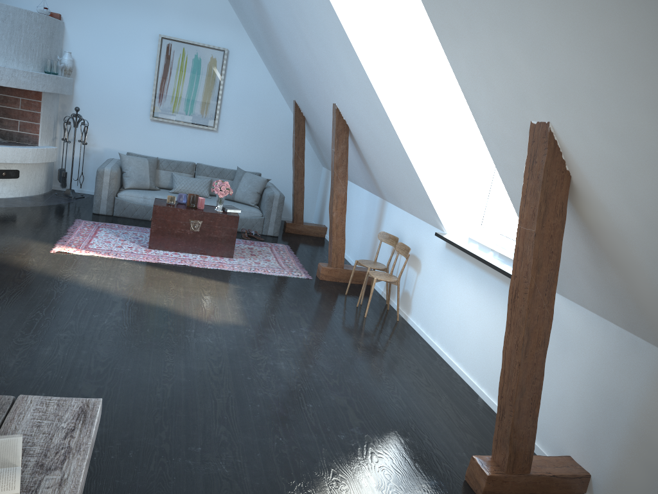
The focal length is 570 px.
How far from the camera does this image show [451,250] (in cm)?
475

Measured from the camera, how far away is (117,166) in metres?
7.45

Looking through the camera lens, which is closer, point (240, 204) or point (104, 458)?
point (104, 458)

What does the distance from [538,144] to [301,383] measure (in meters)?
2.14

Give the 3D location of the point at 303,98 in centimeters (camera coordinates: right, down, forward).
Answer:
(-32, -189, 726)

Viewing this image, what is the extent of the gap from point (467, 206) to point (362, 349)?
1.50 meters

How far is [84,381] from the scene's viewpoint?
328cm

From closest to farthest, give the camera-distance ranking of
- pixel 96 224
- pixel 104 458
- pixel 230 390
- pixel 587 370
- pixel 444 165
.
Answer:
pixel 104 458 < pixel 587 370 < pixel 230 390 < pixel 444 165 < pixel 96 224

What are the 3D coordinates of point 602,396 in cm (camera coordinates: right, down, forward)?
(144, 79, 300)

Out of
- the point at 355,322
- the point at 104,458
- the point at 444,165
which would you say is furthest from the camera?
the point at 355,322

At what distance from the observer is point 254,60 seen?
8459mm

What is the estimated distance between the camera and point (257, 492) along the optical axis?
103 inches

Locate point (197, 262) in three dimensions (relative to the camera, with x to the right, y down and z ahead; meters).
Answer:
(-1.39, 0.16, 6.01)

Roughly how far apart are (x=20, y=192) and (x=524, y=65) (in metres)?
6.98

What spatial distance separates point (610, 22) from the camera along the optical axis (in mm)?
1795

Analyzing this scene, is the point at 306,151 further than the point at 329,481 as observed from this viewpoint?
Yes

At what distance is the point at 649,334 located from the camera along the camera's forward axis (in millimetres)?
2709

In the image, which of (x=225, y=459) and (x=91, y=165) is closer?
(x=225, y=459)

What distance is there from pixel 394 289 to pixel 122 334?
110 inches

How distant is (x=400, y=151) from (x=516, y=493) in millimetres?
2739

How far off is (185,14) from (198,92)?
1.08 metres

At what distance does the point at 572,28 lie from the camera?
1970 mm

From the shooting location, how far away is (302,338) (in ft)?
14.8
